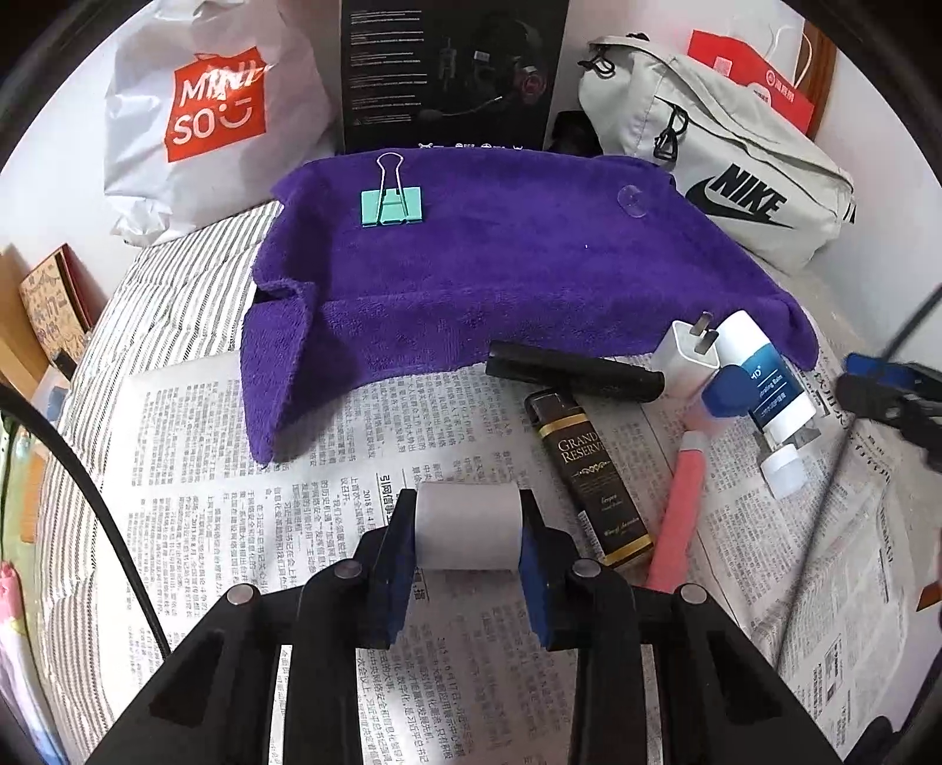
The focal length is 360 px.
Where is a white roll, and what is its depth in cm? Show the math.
Position in the image: (469, 527)
Edge pixels: (415, 525), (521, 526)
Size in pixels = √((521 - 415)² + (526 - 525)²) = 106 px
Actual size ≈ 3.0 cm
Depth = focal length · actual size / size in pixels = 360 · 3.0 / 106 = 10.2 cm
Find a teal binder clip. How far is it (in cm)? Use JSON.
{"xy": [384, 205], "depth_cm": 21.4}
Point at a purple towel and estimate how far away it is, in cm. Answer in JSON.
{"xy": [524, 248], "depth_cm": 21.3}
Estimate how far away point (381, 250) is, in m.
0.203
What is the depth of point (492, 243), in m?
0.213
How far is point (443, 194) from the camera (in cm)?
25.1
